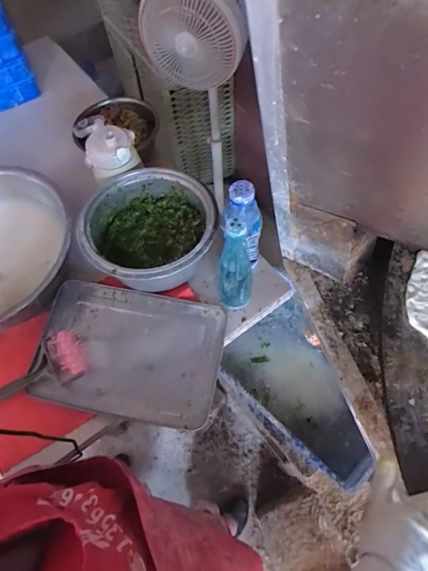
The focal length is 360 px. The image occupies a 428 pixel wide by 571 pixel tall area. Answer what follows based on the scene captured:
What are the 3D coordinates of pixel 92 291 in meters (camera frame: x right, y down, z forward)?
(-0.245, 0.011, 0.731)

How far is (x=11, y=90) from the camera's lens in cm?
100.8

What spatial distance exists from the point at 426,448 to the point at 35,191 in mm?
855

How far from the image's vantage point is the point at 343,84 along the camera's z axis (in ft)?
1.00

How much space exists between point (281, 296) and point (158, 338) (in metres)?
0.25

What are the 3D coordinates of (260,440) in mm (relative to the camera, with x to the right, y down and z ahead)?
(168, 554, 1303)

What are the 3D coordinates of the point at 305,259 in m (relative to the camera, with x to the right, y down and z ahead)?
(0.156, -0.045, 0.622)

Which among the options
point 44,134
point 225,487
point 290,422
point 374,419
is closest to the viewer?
point 374,419

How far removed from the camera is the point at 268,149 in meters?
0.41

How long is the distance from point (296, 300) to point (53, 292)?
601 millimetres

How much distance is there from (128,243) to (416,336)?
531 millimetres

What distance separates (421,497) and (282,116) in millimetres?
438

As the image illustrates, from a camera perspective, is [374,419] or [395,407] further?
[374,419]

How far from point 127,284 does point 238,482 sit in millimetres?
901

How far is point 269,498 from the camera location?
1.24 m

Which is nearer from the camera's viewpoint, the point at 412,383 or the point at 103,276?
the point at 412,383

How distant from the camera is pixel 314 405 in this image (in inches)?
34.44

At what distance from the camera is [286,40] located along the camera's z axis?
0.958 feet

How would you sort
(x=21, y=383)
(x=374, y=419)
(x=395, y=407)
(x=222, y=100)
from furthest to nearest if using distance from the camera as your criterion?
(x=222, y=100), (x=21, y=383), (x=374, y=419), (x=395, y=407)

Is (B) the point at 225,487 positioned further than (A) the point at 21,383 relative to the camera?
Yes

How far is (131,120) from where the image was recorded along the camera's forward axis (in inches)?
35.72

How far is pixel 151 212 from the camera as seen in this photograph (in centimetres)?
77.0

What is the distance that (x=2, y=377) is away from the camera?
74.4cm
